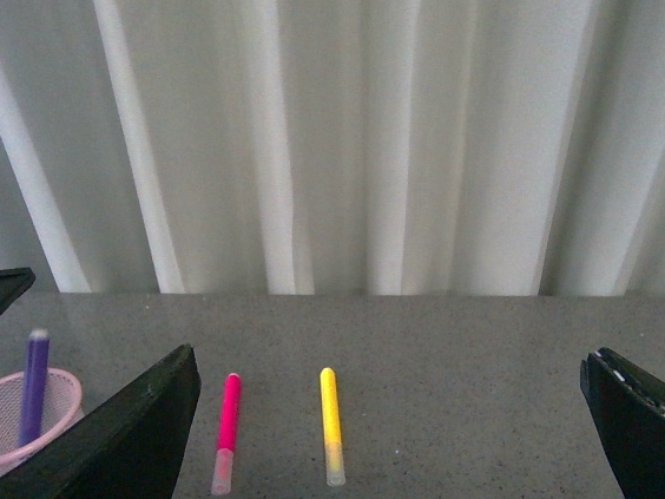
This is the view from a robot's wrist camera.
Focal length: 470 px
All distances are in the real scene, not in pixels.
### If I drew a straight line from pixel <145, 39> to pixel <177, 387>, how long would it be? Tell me briefly.
The distance from pixel <145, 39> to pixel <177, 387> is 19.7 in.

### For this image, determine the depth of pixel <616, 432>. Answer in a sentence.
The distance between the camera and pixel <616, 432> comes out to 3.4 in.

### Is pixel <177, 387> more remote from the camera than pixel <79, 43>? True or false?
false

### How much distance separates the camera from pixel <145, 39>? Tell me briefly.
The range from the camera to pixel <145, 39> is 19.4 in.

### Is pixel <521, 367> less than 40 in from the camera? True or false?
true

### What's the depth of pixel <86, 131> in this frame? Tell me briefly.
Pixel <86, 131> lies at roughly 23.2 in from the camera.

### If I drew a straight line from pixel <86, 131> to pixel <521, 367>, how long would it be? Tell me briefly.
Going straight from pixel <86, 131> to pixel <521, 367> covers 23.2 in.

